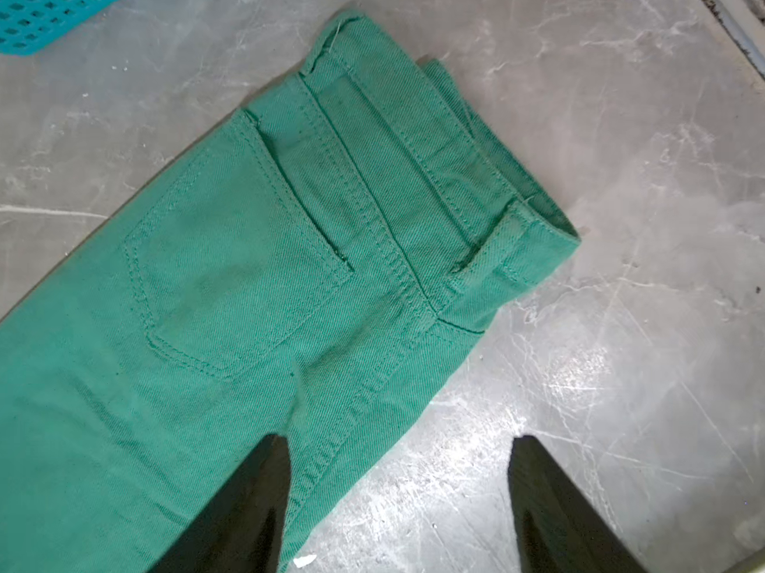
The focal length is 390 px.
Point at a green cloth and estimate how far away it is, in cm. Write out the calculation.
Location: (285, 294)
Endpoints: (66, 259), (332, 507)
Size in pixels = √((332 - 66)² + (507 - 259)²) = 364 px
True size ≈ 24.4 cm
Depth = focal length · true size / size in pixels = 390 · 24.4 / 364 = 26.1 cm
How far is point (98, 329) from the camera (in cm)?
27.6
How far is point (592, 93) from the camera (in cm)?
24.1
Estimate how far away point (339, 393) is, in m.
0.249
